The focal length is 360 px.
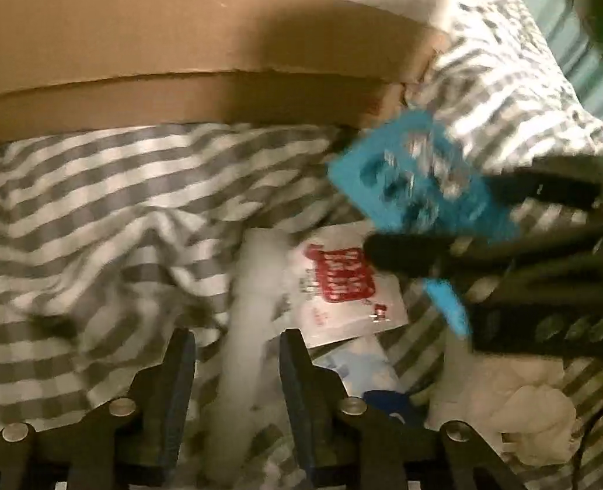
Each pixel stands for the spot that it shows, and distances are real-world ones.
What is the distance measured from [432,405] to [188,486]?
14.1 cm

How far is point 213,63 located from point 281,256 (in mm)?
109

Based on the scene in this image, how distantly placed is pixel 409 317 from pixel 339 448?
6.21 inches

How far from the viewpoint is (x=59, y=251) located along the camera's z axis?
0.513 ft

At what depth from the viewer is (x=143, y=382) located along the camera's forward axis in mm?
87

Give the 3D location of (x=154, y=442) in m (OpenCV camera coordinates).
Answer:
(-0.031, 0.045, 0.067)

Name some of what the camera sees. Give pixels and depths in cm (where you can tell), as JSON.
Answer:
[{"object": "white tube", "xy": [247, 332], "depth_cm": 18.3}, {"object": "cardboard box", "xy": [179, 24], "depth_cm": 12.9}, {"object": "red label", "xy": [336, 285], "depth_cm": 20.7}, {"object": "black cable", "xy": [576, 477]}]

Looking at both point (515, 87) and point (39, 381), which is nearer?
point (39, 381)

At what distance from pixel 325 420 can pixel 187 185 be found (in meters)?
0.15

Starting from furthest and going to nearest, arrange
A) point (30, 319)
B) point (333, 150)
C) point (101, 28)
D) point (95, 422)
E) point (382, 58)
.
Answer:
1. point (333, 150)
2. point (382, 58)
3. point (30, 319)
4. point (101, 28)
5. point (95, 422)

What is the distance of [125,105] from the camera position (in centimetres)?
16.2

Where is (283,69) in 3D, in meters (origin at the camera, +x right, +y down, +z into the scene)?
(-0.006, -0.089, 0.168)

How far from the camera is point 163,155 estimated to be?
0.19 metres

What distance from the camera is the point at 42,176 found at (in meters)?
0.17

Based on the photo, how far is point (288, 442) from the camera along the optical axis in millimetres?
175

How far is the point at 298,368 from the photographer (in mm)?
100

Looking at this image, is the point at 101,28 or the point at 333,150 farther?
the point at 333,150

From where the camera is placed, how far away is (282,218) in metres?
0.21
